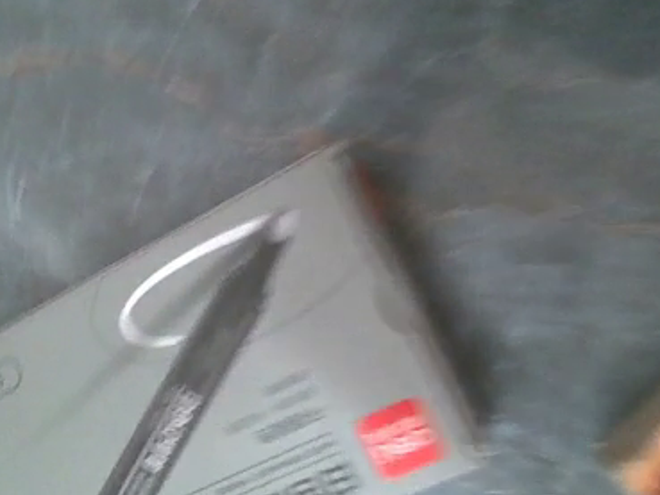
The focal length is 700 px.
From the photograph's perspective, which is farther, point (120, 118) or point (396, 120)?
point (120, 118)

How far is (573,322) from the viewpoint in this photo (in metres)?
0.184

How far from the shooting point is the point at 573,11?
187 millimetres

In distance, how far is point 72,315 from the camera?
19.3 cm

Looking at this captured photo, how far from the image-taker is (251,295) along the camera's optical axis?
0.177m

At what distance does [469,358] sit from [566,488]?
44 millimetres

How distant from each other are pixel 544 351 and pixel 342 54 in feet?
0.332

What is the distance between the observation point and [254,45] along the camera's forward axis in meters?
0.213

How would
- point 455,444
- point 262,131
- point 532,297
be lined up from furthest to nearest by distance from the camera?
1. point 262,131
2. point 532,297
3. point 455,444

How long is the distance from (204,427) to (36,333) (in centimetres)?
5.6

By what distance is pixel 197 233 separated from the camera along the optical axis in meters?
0.181

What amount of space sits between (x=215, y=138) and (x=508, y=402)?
116mm

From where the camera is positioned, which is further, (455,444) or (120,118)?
(120,118)

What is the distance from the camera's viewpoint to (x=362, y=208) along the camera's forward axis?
6.74 inches

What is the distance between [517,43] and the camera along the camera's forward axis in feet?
0.627

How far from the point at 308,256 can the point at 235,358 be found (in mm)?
33

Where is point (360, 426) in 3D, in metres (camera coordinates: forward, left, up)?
(0.164, -0.007, -0.043)

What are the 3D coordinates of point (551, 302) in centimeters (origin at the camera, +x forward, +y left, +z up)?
(18.6, -6.0, -1.5)

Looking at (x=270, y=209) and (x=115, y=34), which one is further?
(x=115, y=34)

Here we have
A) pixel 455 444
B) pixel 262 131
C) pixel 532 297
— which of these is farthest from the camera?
pixel 262 131

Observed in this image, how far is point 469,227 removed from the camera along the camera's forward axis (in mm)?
193

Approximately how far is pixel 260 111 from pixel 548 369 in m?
0.111

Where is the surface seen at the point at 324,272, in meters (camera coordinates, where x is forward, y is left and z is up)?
(0.172, 0.001, -0.006)
